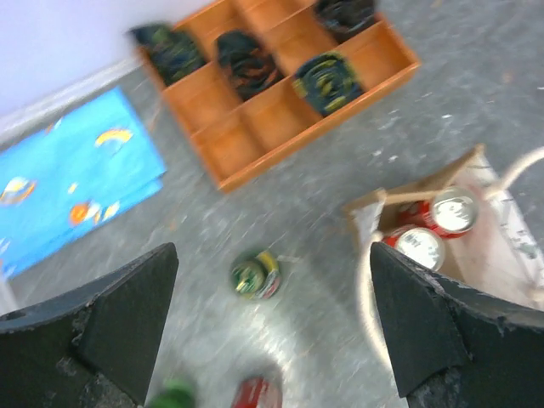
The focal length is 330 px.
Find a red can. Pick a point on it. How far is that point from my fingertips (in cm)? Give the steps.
Where the fingertips would meet: pixel (271, 246), depth ≈ 14.9 cm
Red can: pixel (450, 214), depth ≈ 37.7 cm
Ahead = object depth − fingertip depth = 37.7 − 14.9 = 22.8 cm
Right of the fingertips ≈ 20.1 cm
Down from the fingertips ≈ -0.6 cm
Total distance = √(ahead² + right² + down²) = √(22.8² + 20.1² + (-0.6)²) = 30.4 cm
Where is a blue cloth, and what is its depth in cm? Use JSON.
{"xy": [86, 169], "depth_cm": 51.2}
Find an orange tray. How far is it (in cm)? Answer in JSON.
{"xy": [240, 138], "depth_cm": 51.8}
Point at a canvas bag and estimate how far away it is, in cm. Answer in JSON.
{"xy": [497, 259], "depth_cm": 38.3}
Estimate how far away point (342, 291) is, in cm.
47.7
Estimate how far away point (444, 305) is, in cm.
8.2
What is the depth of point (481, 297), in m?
0.09
